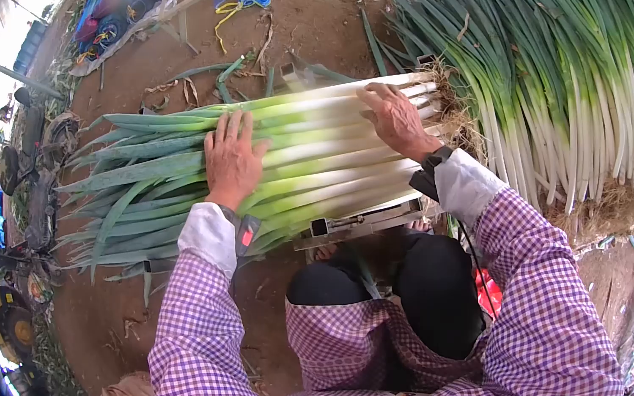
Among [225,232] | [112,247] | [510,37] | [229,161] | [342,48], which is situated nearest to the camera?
[225,232]

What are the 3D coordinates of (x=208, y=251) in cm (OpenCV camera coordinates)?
(-14.4, 7.4, 32.1)

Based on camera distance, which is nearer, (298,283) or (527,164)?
(298,283)

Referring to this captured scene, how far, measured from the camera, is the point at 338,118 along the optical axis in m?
0.47

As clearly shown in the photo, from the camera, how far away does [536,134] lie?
574 mm

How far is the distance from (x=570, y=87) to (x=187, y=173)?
3.280ft

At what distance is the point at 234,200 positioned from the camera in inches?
15.13

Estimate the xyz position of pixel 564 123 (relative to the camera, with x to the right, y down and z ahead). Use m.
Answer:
(0.714, -0.190, 0.471)

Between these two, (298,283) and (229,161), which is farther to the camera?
(229,161)

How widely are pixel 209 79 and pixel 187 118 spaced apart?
0.68 m

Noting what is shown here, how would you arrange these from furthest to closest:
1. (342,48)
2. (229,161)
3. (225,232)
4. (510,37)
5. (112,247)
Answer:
(342,48) → (510,37) → (112,247) → (229,161) → (225,232)

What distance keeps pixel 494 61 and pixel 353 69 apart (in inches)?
19.69

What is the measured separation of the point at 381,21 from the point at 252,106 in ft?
2.49

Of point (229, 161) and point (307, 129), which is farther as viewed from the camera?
point (307, 129)

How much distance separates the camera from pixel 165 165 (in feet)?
1.38

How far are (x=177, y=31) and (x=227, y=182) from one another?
3.093 feet

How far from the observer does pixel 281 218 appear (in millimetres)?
445

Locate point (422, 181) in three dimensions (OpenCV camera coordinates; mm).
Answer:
(171, -24, 398)

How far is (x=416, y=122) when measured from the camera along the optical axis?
1.294ft

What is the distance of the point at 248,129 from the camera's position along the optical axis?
43.1 centimetres

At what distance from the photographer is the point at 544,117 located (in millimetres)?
509

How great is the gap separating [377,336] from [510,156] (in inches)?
24.68

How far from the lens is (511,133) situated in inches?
22.98
